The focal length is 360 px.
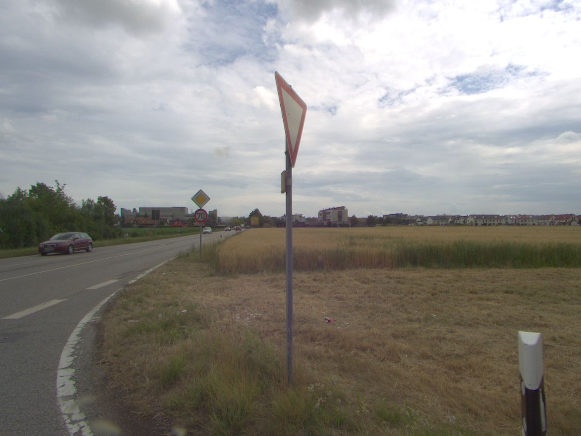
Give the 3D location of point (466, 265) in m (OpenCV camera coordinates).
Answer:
(6.97, 1.81, 13.69)

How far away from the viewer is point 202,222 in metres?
16.0

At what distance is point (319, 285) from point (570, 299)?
587 cm

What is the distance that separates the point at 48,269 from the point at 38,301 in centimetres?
770

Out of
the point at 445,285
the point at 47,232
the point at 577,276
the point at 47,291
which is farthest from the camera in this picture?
the point at 47,232

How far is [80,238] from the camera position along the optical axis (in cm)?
2551

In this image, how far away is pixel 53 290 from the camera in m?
8.99

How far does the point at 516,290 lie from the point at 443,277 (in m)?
2.24

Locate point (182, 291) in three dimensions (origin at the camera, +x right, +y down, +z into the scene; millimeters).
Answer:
(-2515, 1652, 8456)

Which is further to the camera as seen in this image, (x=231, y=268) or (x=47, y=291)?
(x=231, y=268)

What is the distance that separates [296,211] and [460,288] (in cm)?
726

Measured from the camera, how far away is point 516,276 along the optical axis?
10.9 metres

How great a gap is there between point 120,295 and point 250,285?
10.0 feet

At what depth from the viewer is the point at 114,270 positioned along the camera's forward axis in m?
13.2

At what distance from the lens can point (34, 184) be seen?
2022 inches

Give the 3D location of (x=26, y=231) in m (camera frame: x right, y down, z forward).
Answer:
(-25.41, 1.22, 35.71)

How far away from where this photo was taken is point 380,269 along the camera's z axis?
12.8m

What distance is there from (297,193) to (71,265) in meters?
15.5

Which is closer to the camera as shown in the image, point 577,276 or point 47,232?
point 577,276

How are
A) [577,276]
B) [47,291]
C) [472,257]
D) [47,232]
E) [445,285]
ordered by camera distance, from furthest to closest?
[47,232] > [472,257] > [577,276] > [445,285] > [47,291]

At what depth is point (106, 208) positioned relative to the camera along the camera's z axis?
5888 centimetres

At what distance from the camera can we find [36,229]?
36768 mm

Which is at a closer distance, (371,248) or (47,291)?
(47,291)
